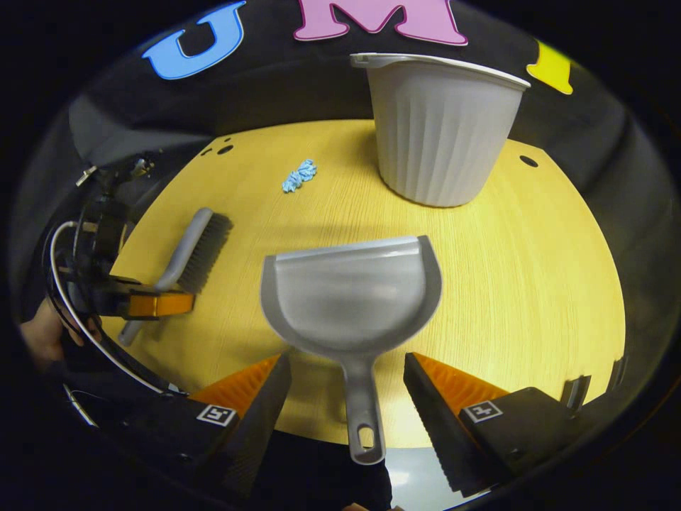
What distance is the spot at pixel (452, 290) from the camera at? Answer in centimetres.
24.0 cm
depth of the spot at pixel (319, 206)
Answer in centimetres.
34.2 cm
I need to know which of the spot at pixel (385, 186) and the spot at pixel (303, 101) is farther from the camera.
the spot at pixel (303, 101)
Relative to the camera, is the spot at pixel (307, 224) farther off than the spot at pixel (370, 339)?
yes
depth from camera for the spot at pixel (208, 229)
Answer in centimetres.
30.6 cm
